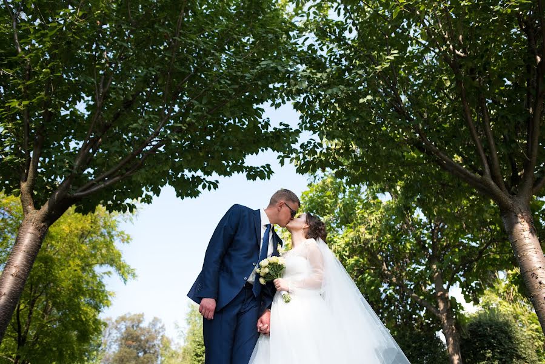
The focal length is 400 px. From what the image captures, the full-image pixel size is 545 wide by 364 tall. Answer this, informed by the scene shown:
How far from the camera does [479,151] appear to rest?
7840 mm

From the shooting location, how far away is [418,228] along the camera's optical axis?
17234 mm

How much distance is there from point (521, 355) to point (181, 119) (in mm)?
17449

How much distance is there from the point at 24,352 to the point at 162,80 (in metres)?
11.4

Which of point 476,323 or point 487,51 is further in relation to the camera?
point 476,323

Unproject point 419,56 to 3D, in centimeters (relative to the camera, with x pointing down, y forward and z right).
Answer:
(-272, 877, 319)

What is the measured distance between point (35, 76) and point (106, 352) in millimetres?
70831

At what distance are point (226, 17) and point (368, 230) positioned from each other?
11.8m

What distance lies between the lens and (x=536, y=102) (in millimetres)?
7551

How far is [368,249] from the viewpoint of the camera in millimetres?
17922

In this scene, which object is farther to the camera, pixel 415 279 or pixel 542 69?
pixel 415 279

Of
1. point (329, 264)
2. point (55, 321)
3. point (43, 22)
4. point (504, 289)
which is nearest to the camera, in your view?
point (329, 264)

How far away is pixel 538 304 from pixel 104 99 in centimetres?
864

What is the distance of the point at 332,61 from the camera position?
905cm

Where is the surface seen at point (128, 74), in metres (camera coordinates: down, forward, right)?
(-2.10, 7.87, -2.81)

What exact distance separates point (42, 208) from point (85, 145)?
1.43 metres

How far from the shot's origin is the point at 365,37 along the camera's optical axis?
887 centimetres

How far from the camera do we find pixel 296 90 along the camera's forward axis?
8.00m

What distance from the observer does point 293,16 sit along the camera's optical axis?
973 cm

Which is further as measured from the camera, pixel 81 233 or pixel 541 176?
pixel 81 233

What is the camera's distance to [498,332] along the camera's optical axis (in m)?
17.6

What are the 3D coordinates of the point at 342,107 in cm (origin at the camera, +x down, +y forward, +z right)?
(-151, 818, 143)

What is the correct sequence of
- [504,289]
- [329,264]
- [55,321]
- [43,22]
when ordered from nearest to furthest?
[329,264]
[43,22]
[55,321]
[504,289]
